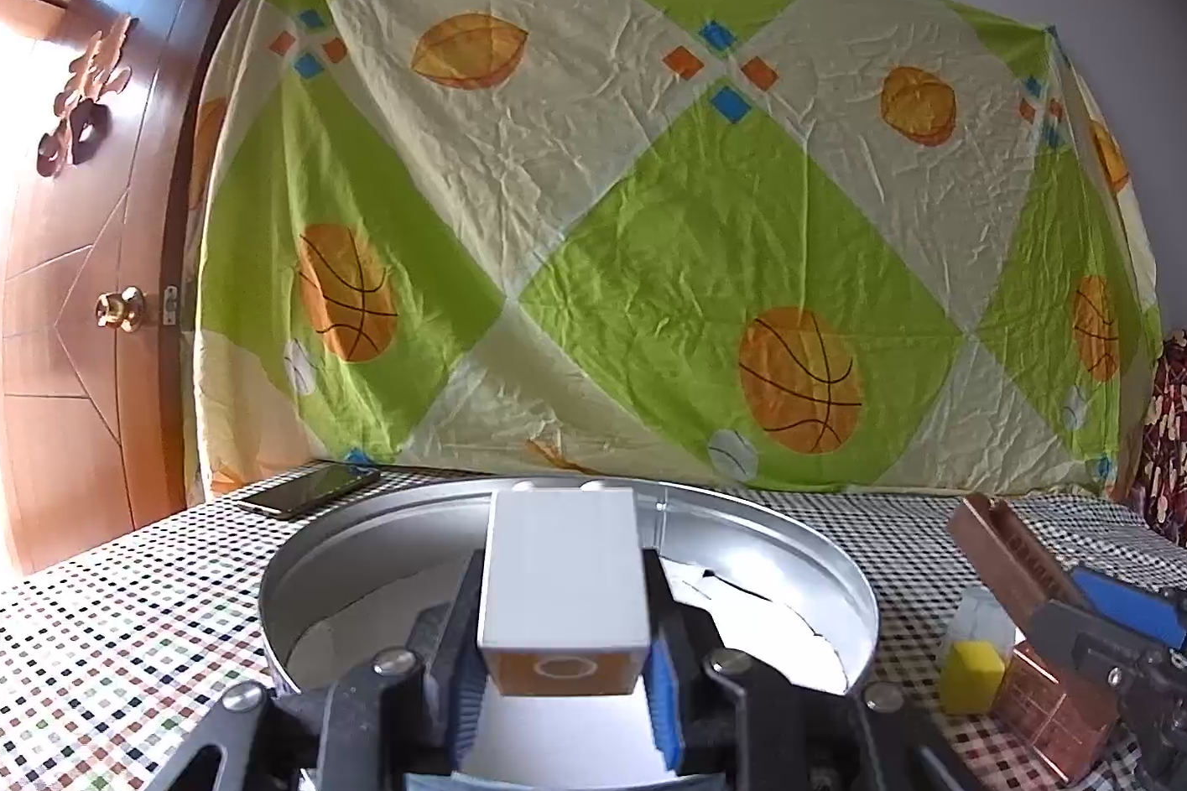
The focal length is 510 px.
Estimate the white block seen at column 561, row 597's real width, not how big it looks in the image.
0.031 meters
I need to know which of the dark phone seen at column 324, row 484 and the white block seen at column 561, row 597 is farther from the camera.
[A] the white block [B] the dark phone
[B]
